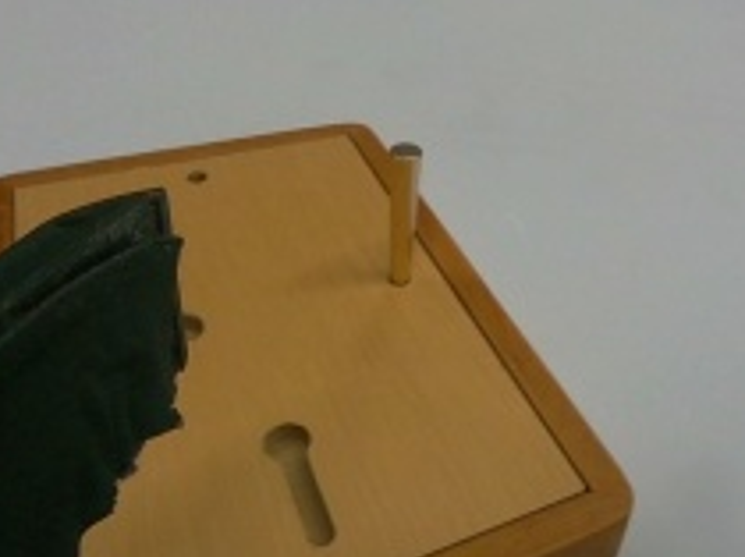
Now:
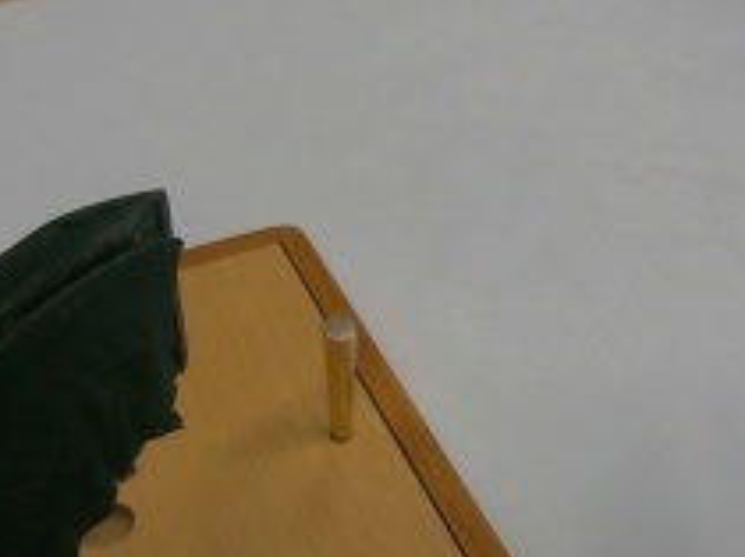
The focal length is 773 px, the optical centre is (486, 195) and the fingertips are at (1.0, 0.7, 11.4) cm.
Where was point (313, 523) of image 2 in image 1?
[370, 344]
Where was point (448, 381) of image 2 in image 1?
[502, 267]
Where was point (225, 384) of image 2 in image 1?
[292, 235]
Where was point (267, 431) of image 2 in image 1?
[330, 272]
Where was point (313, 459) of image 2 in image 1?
[373, 297]
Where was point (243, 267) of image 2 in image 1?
[313, 151]
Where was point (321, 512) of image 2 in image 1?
[378, 337]
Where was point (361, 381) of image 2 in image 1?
[420, 241]
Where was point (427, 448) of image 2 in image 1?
[481, 295]
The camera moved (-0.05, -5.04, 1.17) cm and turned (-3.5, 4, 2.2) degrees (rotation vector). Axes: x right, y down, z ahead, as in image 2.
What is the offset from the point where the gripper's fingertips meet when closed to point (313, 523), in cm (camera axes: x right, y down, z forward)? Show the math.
Same point in image 1: (370, 344)
Lens distortion: small
Without the rotation = (370, 344) rotated by (3.5, -4, -2.2) degrees = (321, 302)
Shift in y = 302 - 523 = -221 px
Pixels from centre = 302 - 195 = 107 px
Depth = (focal length * move down - pixels from centre * move ahead) / shift = (773 * (-5.04) - 107 * 1.17) / (-221) = (-3895.92 - 125.19) / (-221) = -4021.11 / (-221) = 18.2 cm
Right of the camera = (x - centre x) * depth / focal length = (313 - 486) * 18.2 / 773 = -4.1 cm
Down from the camera = (y - centre y) * depth / focal length = (523 - 195) * 18.2 / 773 = 7.7 cm
From the fingertips = (right, down, depth) - fingertips = (-4.1, 7.7, 18.2) - (1.0, 0.7, 11.4) = (-5.1, 7.0, 6.8) cm
Between the fingers? no
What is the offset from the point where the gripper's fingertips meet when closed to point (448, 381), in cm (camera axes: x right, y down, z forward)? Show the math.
Same point in image 1: (502, 267)
Lens distortion: small
Without the rotation = (502, 267) rotated by (3.5, -4, -2.2) degrees = (450, 220)
Shift in y = 220 - 381 = -161 px
Pixels from centre = 220 - 195 = 25 px
Depth = (focal length * move down - pixels from centre * move ahead) / shift = (773 * (-5.04) - 25 * 1.17) / (-161) = (-3895.92 - 29.25) / (-161) = -3925.17 / (-161) = 24.4 cm
Right of the camera = (x - centre x) * depth / focal length = (448 - 486) * 24.4 / 773 = -1.2 cm
Down from the camera = (y - centre y) * depth / focal length = (381 - 195) * 24.4 / 773 = 5.9 cm
From the fingertips = (right, down, depth) - fingertips = (-1.2, 5.9, 24.4) - (1.0, 0.7, 11.4) = (-2.2, 5.2, 13.0) cm
Between the fingers? no
